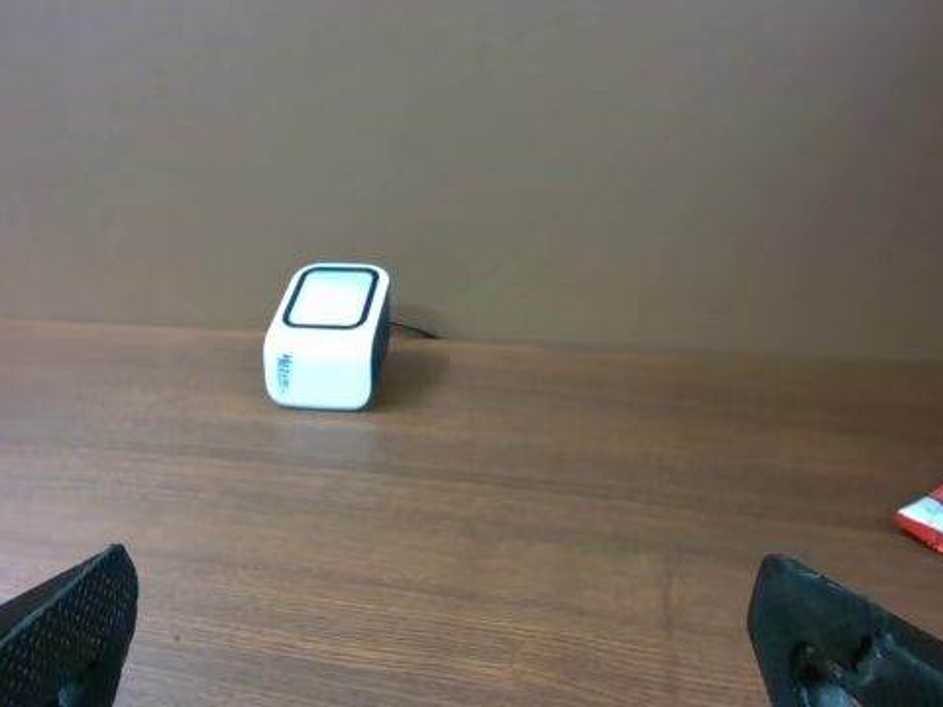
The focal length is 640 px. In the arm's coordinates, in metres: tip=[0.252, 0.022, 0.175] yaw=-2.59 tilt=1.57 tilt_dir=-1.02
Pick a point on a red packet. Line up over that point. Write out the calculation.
Red packet: at (936, 519)
Where the gripper would land: below the image
Offset right in the image ≈ 0.287 m
Offset up in the image ≈ 0.225 m
Image right, in the arm's axes = (cos(yaw), sin(yaw)) = (cos(-2.59), sin(-2.59)) = (-0.852, -0.524)
Image up, in the arm's axes = (-sin(yaw), cos(yaw)) = (0.524, -0.852)
Move = offset right × image right + offset up × image up = 0.287 × (-0.852, -0.524) + 0.225 × (0.524, -0.852) = (-0.127, -0.342) m
Goal = tip + move = (0.252, 0.022) + (-0.127, -0.342) = (0.125, -0.320) m
Length of the move = √((-0.127)² + (-0.342)²) = 0.365 m
Already lined up (within 0.02 m)? 0.365 ≥ 0.02, so no
